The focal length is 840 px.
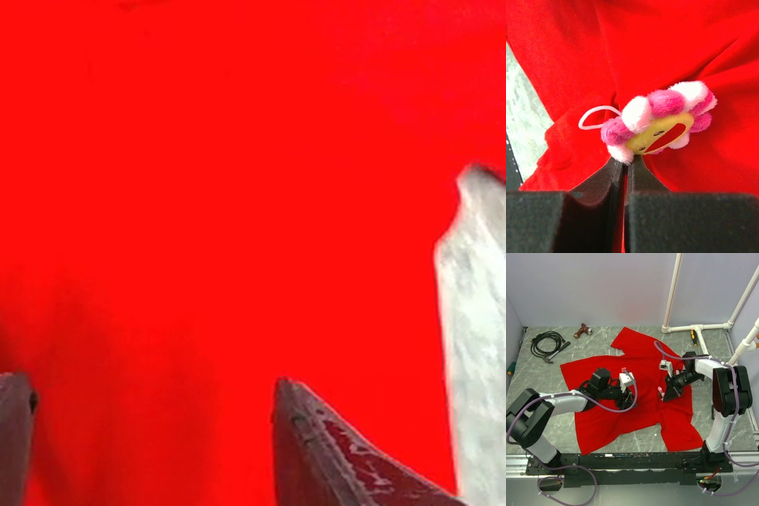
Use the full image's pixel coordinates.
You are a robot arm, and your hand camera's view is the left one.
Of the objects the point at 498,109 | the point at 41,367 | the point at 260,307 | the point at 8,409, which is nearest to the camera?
the point at 8,409

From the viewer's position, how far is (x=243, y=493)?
8.47 inches

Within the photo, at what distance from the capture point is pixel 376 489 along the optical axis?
94 mm

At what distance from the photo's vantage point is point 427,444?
0.772 feet

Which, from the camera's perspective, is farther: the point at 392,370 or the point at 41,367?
the point at 392,370

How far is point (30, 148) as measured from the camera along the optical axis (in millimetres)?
226

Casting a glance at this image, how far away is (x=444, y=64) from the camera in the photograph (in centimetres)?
27.5

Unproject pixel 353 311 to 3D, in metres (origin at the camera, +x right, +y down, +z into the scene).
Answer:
(0.028, 0.017, 0.241)

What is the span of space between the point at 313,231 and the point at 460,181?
5.6cm

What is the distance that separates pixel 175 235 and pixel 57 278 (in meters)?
0.04

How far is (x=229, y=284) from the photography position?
0.761ft

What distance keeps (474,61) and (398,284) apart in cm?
8.3

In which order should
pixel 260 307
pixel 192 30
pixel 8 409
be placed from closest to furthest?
pixel 8 409 → pixel 260 307 → pixel 192 30

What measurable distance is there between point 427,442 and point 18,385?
0.14m

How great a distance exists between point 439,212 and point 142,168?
9.0 centimetres

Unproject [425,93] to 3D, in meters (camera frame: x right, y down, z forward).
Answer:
(0.053, -0.049, 0.269)

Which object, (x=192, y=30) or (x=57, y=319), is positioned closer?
(x=57, y=319)

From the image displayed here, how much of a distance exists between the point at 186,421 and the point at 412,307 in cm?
7.5

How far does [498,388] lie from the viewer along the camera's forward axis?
252 millimetres

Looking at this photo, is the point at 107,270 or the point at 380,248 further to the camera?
the point at 380,248

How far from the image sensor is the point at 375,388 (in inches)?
9.27

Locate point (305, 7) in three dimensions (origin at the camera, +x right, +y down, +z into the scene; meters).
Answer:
(0.016, -0.076, 0.266)

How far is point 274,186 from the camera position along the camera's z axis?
0.804ft
